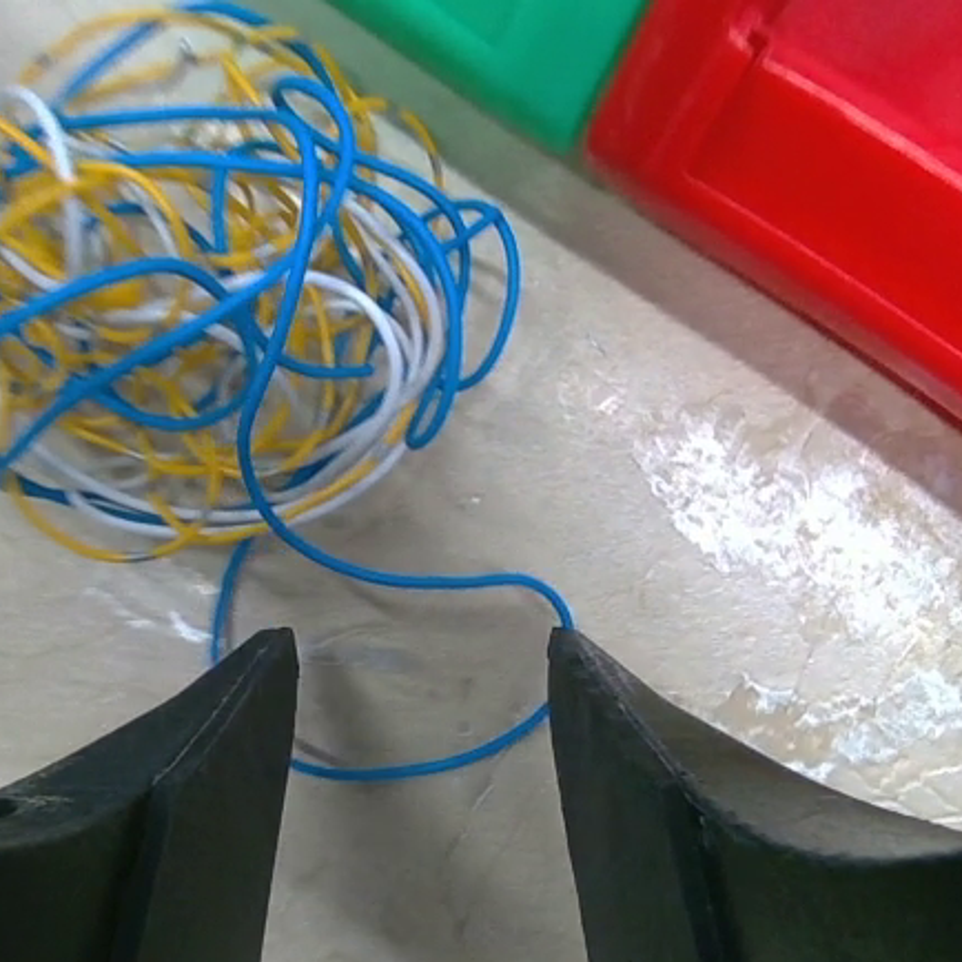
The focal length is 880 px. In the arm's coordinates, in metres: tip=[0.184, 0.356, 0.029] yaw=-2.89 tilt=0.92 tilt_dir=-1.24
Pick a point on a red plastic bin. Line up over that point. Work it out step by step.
Red plastic bin: at (901, 165)
Going straight down, the gripper lands at: (427, 644)
Gap right in the picture ≈ 0.067 m
Gap up in the picture ≈ 0.067 m
Picture right, in the arm's axes = (cos(yaw), sin(yaw)) = (cos(-2.89), sin(-2.89)) = (-0.969, -0.249)
Picture up, in the arm's axes = (-sin(yaw), cos(yaw)) = (0.249, -0.969)
Move = gap right × picture right + gap up × picture up = 0.067 × (-0.969, -0.249) + 0.067 × (0.249, -0.969) = (-0.048, -0.082) m
Goal = tip + move = (0.184, 0.356) + (-0.048, -0.082) = (0.136, 0.274) m
Distance to move = √((-0.048)² + (-0.082)²) = 0.095 m
Lined up to begin with (within 0.02 m)? 0.095 ≥ 0.02, so no
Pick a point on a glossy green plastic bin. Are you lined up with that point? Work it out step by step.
Glossy green plastic bin: at (530, 60)
Going straight down, the gripper lands at: (427, 644)
Gap right in the picture ≈ 0.019 m
Gap up in the picture ≈ 0.087 m
Picture right, in the arm's axes = (cos(yaw), sin(yaw)) = (cos(-2.89), sin(-2.89)) = (-0.969, -0.249)
Picture up, in the arm's axes = (-sin(yaw), cos(yaw)) = (0.249, -0.969)
Move = gap right × picture right + gap up × picture up = 0.019 × (-0.969, -0.249) + 0.087 × (0.249, -0.969) = (0.003, -0.089) m
Goal = tip + move = (0.184, 0.356) + (0.003, -0.089) = (0.187, 0.267) m
Distance to move = √(0.003² + (-0.089)²) = 0.089 m
Lined up (within 0.02 m)? 0.089 ≥ 0.02, so no
